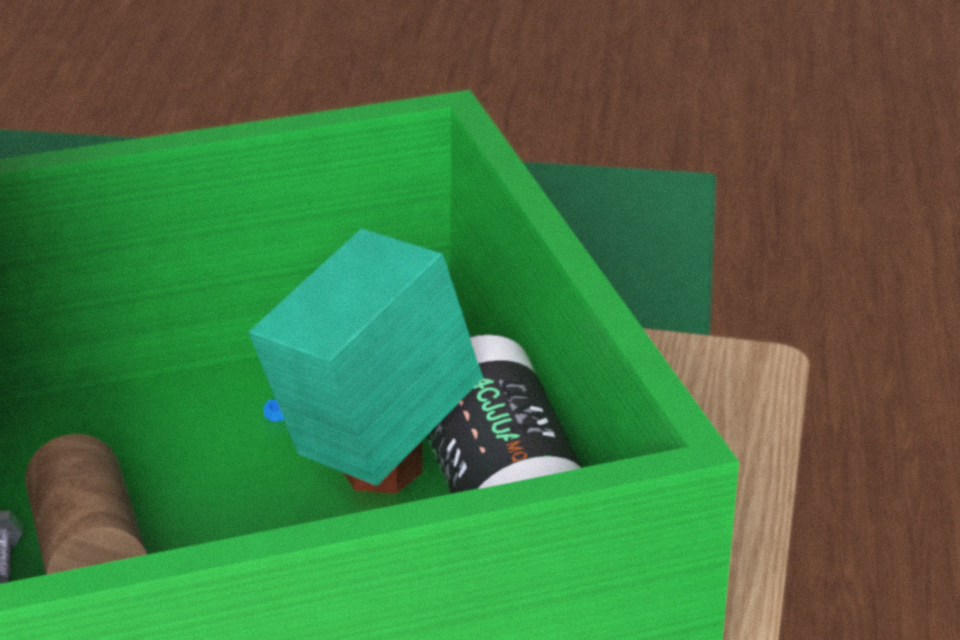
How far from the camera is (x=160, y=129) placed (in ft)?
9.685

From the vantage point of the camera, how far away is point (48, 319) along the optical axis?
982 mm

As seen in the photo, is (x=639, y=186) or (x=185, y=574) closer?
(x=185, y=574)

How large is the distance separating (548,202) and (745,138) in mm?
2063

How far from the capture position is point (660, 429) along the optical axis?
2.627 ft

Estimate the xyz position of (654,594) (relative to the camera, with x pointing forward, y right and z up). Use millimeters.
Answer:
(790, 63, -100)

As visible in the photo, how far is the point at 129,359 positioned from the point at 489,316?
169mm

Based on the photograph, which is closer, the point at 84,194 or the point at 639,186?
the point at 84,194

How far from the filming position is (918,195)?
282.2 centimetres

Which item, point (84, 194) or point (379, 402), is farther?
point (84, 194)

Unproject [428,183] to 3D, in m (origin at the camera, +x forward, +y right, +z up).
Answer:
(1.010, -0.024, 0.063)

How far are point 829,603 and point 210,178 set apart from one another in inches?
51.48

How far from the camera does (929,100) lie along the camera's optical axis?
304.6 centimetres

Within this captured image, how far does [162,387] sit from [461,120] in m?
0.186

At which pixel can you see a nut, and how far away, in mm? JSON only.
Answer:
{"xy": [273, 411], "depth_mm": 983}

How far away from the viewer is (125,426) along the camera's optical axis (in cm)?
98.1

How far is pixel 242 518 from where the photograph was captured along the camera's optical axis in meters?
0.927

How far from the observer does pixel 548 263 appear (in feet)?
2.934
